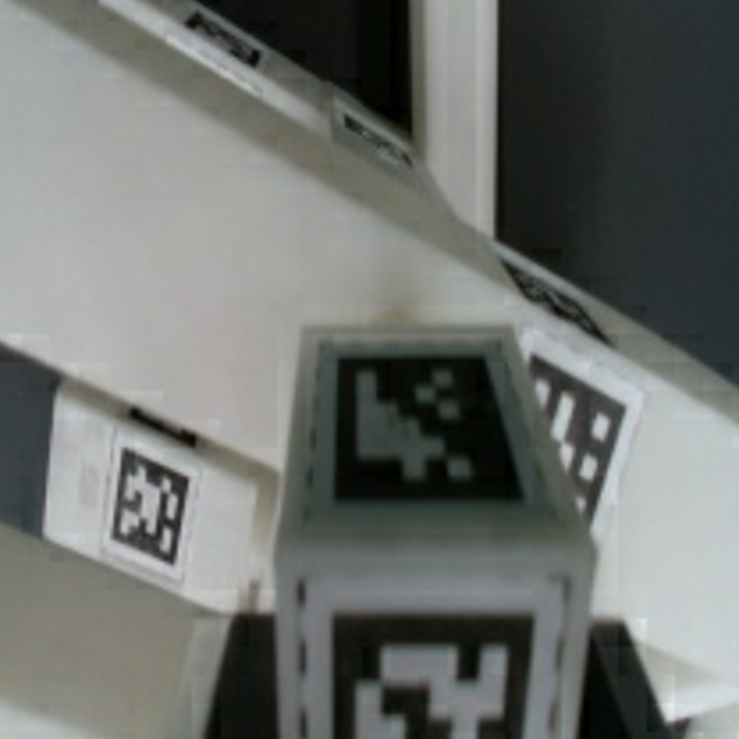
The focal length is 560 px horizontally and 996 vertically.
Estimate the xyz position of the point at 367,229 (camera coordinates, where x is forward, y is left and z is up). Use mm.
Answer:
(98, 0, 14)

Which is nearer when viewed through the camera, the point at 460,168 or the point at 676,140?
the point at 460,168

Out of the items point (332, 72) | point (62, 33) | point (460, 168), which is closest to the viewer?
point (62, 33)

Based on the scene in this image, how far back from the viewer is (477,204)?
0.165 m

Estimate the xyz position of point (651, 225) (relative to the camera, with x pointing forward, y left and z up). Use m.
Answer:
(0.203, -0.102, 0.029)

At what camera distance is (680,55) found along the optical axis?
192 millimetres

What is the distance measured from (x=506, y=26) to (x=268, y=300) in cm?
12.2

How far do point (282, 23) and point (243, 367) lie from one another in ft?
0.335

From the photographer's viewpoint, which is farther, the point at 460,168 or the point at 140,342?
the point at 460,168

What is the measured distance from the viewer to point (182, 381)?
10.2 cm

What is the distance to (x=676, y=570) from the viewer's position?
125 mm

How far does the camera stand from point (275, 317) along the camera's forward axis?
100 mm

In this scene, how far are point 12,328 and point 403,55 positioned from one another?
0.127 metres

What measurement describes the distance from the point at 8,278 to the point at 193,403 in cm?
3.2

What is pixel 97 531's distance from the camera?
0.571 ft

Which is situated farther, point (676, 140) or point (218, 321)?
point (676, 140)

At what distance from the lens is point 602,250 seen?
20.4cm

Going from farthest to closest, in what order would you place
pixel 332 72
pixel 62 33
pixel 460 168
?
pixel 332 72 → pixel 460 168 → pixel 62 33

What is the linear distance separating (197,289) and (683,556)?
107mm

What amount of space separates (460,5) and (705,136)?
104 millimetres

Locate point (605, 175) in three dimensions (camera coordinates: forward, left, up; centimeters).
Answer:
(19.8, -8.3, 3.8)

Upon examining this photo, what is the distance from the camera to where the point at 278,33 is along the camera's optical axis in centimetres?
18.2

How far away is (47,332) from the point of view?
0.322ft
